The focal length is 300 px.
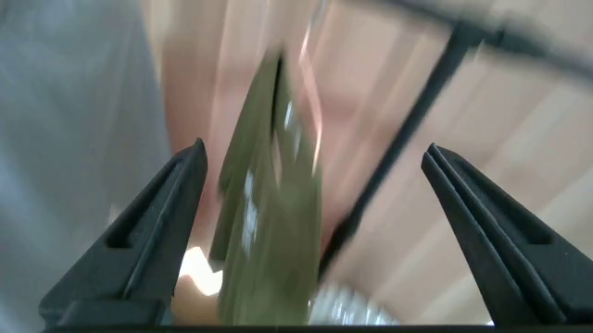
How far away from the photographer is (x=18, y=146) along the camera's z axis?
1.200 ft

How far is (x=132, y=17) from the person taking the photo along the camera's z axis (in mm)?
354

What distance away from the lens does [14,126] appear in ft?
1.141

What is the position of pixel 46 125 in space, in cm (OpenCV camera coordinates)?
(-31.9, -5.3, 37.4)

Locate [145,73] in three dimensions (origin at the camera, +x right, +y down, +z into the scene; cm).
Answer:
(-20.9, -13.0, 40.9)

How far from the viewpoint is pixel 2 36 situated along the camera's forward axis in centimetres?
29.2

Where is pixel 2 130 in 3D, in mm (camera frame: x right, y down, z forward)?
(-344, -42, 341)

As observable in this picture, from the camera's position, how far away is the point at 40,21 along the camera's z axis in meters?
0.305

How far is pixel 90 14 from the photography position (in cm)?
32.9

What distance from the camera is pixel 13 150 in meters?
0.363

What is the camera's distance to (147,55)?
39.5 cm

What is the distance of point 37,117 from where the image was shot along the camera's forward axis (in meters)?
0.360
